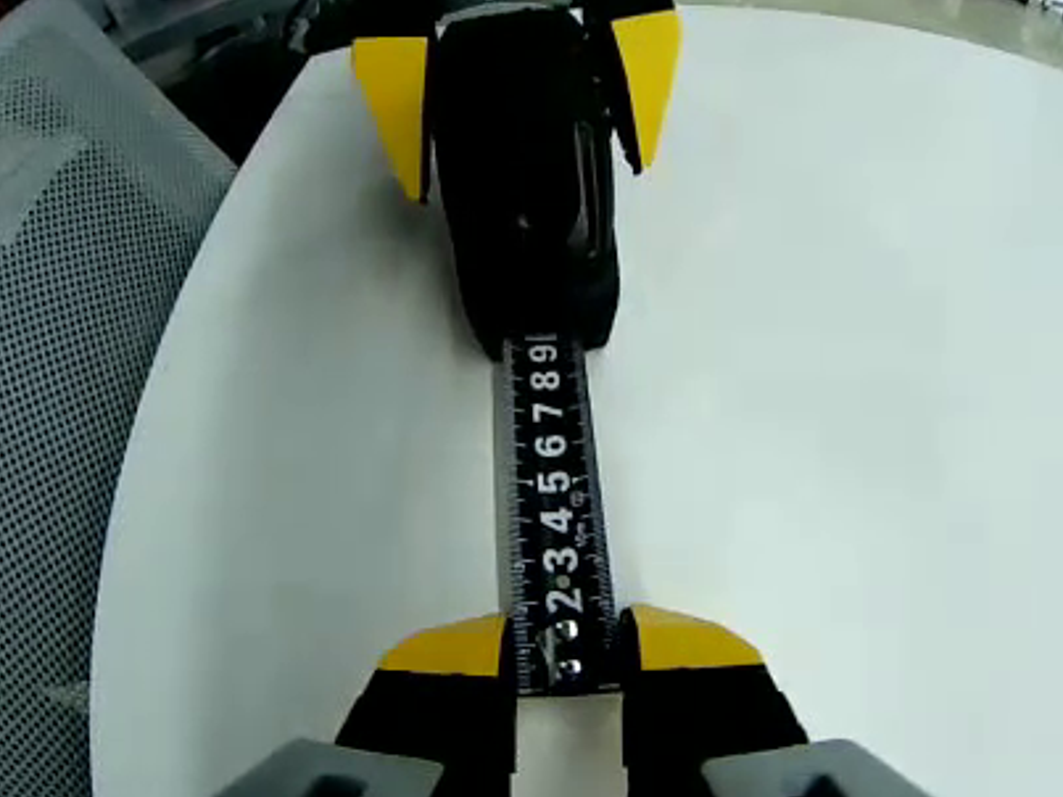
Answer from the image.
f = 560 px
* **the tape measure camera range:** 12 cm
